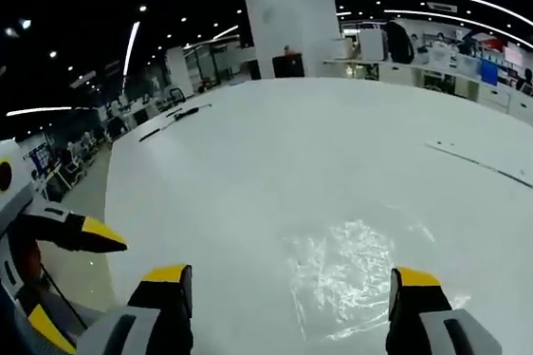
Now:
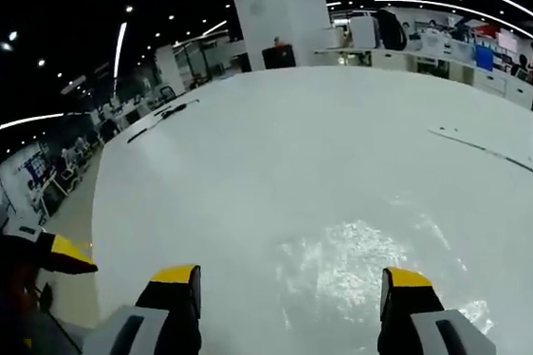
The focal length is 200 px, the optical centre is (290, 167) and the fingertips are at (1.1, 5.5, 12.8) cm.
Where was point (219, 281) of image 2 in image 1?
[224, 275]
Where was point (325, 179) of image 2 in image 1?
[330, 185]
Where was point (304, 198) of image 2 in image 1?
[311, 201]
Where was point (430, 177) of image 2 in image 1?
[424, 185]
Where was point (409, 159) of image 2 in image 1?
[406, 170]
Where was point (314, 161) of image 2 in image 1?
[320, 168]
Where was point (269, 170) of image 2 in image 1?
[279, 174]
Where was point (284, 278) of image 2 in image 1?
[291, 272]
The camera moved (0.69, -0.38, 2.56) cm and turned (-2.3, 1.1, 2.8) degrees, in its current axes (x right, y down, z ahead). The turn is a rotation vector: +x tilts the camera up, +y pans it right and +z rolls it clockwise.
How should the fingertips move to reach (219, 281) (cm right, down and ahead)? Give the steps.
In image 1: (224, 275)
Lens distortion: too large to triangulate
Depth ~ 17.1 cm
Right of the camera ~ -7.3 cm
Down from the camera ~ 11.6 cm
From the fingertips = (right, down, depth) - fingertips = (-7.3, 11.6, 17.1) - (1.1, 5.5, 12.8) = (-8.4, 6.1, 4.3) cm
Between the fingers? no
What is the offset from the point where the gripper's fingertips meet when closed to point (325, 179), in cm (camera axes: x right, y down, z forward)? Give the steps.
In image 1: (330, 185)
Lens distortion: small
With the camera's turn undone = (330, 185) rotated by (2.3, -1.1, -2.8) degrees = (327, 175)
Disparity in y = 175 - 179 = -4 px, too small to triangulate
Depth ~ 26.7 cm
Right of the camera = (x - centre x) * depth / focal length = (325 - 290) * 26.7 / 200 = 4.7 cm
Down from the camera = (y - centre y) * depth / focal length = (179 - 167) * 26.7 / 200 = 1.6 cm
From the fingertips = (right, down, depth) - fingertips = (4.7, 1.6, 26.7) - (1.1, 5.5, 12.8) = (3.6, -3.9, 13.9) cm
Between the fingers? no
